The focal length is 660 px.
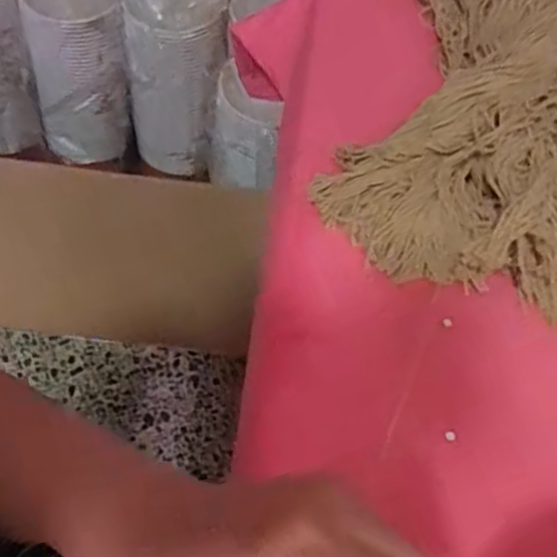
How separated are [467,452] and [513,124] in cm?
20.8

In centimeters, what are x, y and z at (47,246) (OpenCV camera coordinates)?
(-25.7, -3.5, 72.7)

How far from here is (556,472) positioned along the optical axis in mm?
367

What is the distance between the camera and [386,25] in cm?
61.8

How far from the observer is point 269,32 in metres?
0.634

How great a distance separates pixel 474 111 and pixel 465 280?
0.380 ft

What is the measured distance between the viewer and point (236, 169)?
1.039 m

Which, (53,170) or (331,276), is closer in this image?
(331,276)

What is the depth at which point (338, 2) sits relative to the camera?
0.615 metres

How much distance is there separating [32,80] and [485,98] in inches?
35.22

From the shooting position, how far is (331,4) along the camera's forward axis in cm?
61.5

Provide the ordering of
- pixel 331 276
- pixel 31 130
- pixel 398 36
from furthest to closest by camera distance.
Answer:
pixel 31 130
pixel 398 36
pixel 331 276

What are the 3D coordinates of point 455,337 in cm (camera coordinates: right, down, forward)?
(10.6, 3.6, 40.5)

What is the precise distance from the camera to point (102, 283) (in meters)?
0.767

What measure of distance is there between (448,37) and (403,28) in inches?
2.89

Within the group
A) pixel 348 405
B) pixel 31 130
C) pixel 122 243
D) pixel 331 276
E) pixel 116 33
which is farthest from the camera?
pixel 31 130

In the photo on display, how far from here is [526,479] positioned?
365mm

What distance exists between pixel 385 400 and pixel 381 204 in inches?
5.16

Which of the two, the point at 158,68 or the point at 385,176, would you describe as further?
the point at 158,68

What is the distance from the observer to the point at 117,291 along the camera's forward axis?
0.777 meters

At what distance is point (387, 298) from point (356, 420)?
0.277ft

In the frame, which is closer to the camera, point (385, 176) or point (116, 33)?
point (385, 176)

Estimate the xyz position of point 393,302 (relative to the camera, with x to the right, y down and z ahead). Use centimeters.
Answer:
(7.1, 1.5, 41.8)
